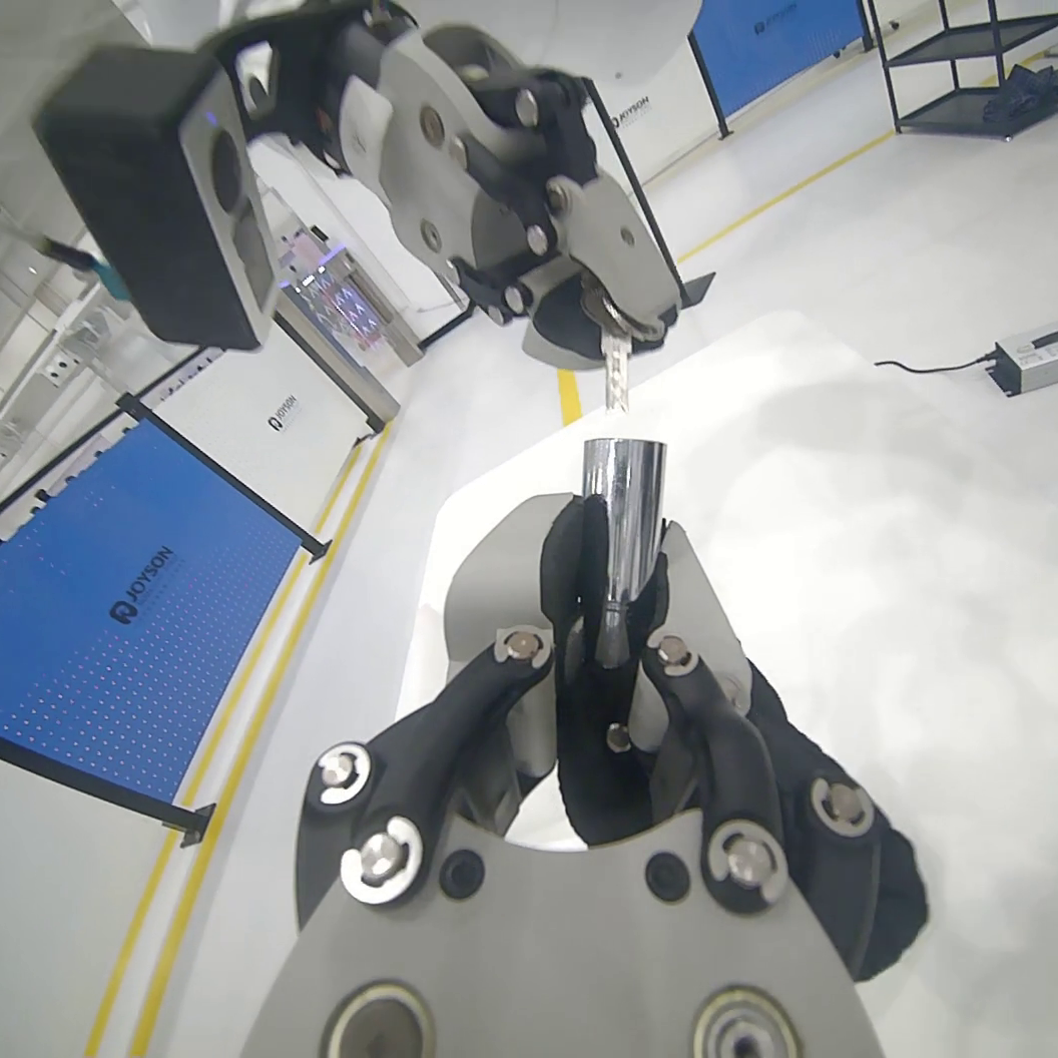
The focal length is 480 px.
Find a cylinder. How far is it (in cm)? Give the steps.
Pixel: (621, 472)
Edges: (614, 668), (625, 438)
Apparent size = sqrt((625 - 614)^2 + (668 - 438)^2) = 230 px
True size: about 5.2 cm
Distance = focal length * true size / apparent size = 480 * 5.2 / 230 = 10.9 cm
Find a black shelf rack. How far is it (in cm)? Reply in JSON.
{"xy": [960, 111], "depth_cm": 200.2}
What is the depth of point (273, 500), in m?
2.725
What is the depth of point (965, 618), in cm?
28.9
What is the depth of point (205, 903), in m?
1.397
